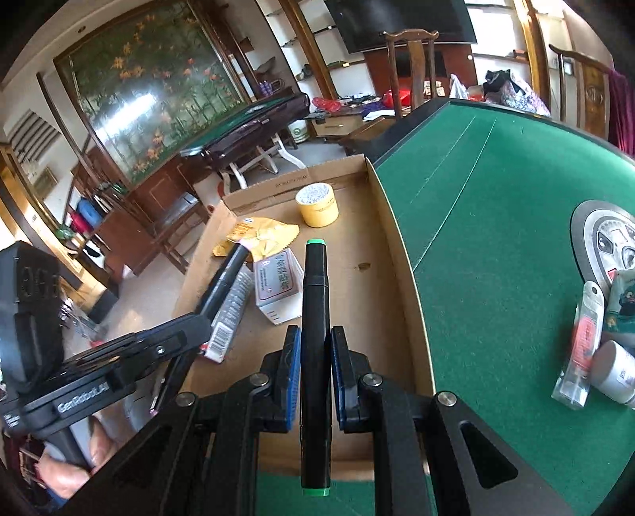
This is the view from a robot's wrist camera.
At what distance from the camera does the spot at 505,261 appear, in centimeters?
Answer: 16.8cm
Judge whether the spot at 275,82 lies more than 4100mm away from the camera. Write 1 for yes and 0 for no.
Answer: 0
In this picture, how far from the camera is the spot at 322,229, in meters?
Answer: 0.257m
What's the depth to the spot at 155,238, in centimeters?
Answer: 134.3cm
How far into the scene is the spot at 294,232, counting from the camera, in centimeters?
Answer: 25.5cm
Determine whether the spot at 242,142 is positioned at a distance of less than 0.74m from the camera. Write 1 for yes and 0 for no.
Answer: 0
